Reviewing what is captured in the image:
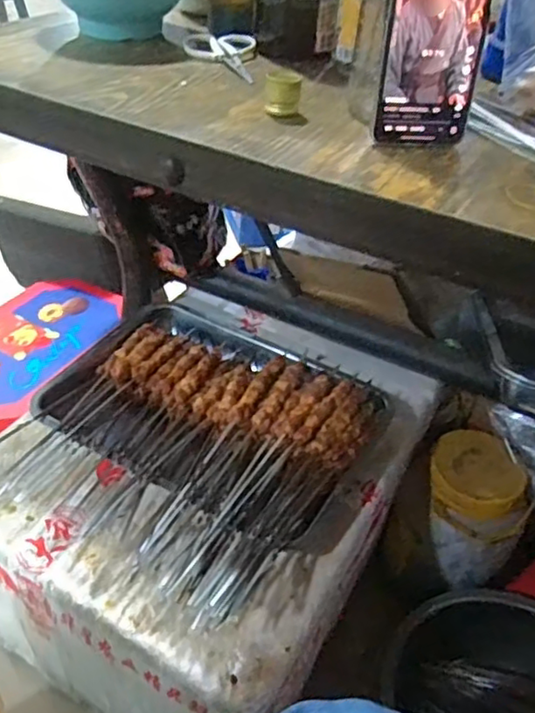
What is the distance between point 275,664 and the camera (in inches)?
21.62

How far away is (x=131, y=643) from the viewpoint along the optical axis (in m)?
0.576

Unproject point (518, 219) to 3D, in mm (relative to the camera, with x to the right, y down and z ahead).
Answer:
(162, -88, 420)

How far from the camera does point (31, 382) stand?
0.911m

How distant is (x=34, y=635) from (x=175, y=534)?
0.845 ft

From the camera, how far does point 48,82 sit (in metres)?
0.551

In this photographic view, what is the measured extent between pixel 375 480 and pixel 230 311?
0.363 meters

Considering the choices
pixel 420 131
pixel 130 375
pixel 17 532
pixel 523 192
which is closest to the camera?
pixel 523 192

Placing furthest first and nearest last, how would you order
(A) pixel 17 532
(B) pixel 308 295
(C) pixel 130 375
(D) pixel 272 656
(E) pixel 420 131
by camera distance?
(B) pixel 308 295
(C) pixel 130 375
(A) pixel 17 532
(D) pixel 272 656
(E) pixel 420 131

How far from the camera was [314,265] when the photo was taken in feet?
2.748

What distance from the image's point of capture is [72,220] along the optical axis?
1071mm

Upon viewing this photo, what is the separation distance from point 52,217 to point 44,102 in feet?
1.900

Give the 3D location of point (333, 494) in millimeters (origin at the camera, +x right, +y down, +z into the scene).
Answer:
(71, 151, 678)

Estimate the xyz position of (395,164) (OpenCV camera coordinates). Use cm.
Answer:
(9.4, -14.0, 47.5)

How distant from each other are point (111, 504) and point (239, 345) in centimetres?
29.0

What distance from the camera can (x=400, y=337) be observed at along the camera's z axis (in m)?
0.856

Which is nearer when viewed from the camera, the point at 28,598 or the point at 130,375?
the point at 28,598

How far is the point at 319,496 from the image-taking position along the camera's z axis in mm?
668

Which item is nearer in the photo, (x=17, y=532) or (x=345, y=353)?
(x=17, y=532)

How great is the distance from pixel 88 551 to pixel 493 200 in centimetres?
49.1

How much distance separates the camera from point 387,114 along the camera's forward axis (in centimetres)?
48.9

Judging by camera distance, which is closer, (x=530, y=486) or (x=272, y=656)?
(x=272, y=656)

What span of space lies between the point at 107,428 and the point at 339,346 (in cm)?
35.1
